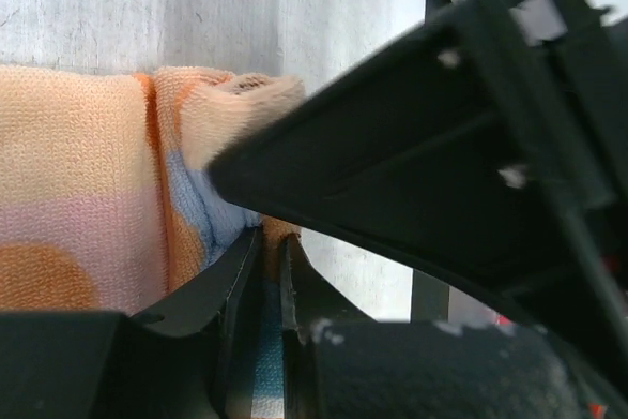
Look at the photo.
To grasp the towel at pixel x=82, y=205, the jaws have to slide left.
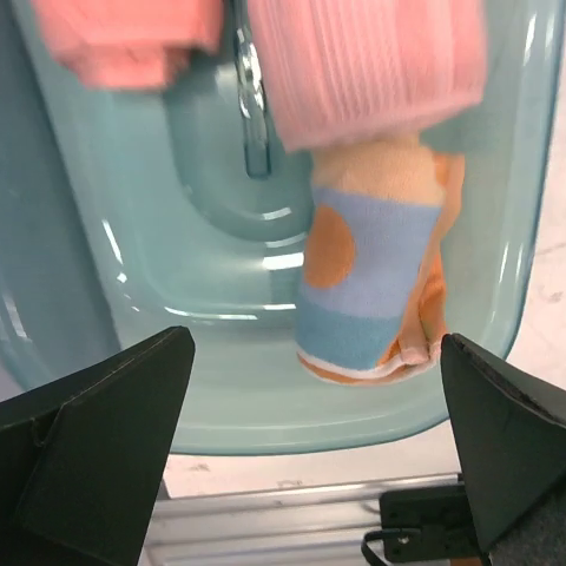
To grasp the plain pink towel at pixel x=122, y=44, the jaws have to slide left.
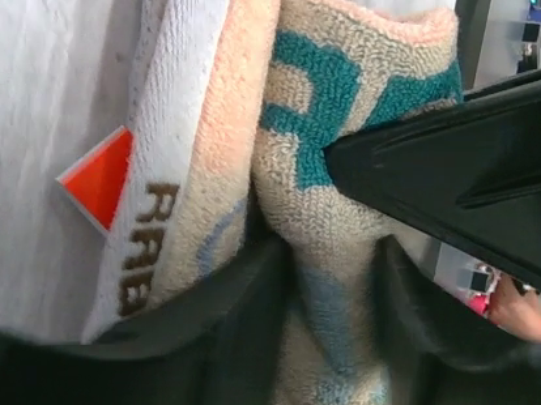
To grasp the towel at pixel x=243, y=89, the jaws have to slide left.
